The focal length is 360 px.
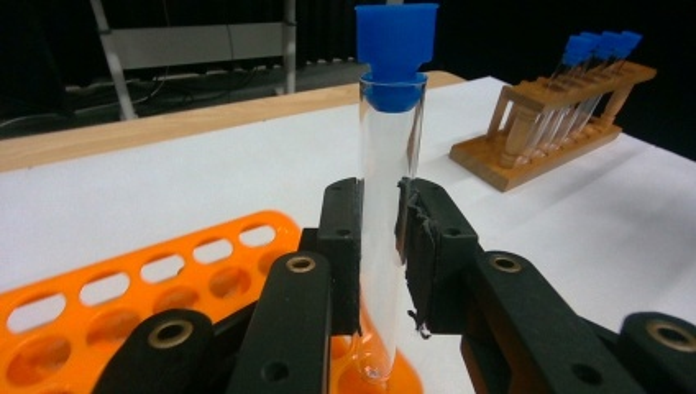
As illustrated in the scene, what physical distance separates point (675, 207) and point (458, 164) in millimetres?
203

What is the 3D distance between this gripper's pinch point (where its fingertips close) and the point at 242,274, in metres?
0.08

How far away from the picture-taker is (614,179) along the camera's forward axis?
1.182ft

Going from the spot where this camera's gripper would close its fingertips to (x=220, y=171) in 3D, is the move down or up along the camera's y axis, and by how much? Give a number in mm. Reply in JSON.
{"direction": "up", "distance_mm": 30}

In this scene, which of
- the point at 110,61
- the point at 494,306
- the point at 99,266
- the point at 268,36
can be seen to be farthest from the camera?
the point at 268,36

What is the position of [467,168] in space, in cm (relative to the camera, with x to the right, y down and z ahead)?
(11.5, -2.9, 34.5)

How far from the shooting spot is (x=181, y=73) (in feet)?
6.45

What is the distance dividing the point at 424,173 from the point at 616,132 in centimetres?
27.9

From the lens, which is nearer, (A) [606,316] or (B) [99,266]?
(B) [99,266]

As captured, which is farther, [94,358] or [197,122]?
[197,122]

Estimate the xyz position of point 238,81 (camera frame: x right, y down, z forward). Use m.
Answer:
(-0.627, -0.668, 2.037)

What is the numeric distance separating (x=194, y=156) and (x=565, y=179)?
0.35m

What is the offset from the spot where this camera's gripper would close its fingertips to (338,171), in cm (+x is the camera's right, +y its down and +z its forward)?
(-1.8, -3.1, 20.8)

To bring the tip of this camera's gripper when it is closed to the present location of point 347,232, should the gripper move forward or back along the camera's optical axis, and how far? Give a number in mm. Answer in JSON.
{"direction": "back", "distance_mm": 36}

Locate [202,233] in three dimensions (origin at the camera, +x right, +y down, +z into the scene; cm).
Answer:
(-7.2, 1.8, 17.6)

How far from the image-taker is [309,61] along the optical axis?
7.749 feet

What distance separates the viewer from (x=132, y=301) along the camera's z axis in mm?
143

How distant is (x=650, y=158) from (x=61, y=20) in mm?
2144

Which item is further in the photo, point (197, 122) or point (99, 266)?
point (197, 122)

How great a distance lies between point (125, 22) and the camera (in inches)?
60.74

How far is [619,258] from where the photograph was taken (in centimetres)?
26.8

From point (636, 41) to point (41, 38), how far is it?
1.58 meters

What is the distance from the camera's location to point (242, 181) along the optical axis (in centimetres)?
29.4

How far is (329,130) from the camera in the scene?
1.242ft

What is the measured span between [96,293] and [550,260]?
29.5 centimetres

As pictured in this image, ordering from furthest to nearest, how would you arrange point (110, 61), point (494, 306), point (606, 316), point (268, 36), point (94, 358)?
point (268, 36), point (110, 61), point (606, 316), point (94, 358), point (494, 306)

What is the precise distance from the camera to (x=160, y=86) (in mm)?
1852
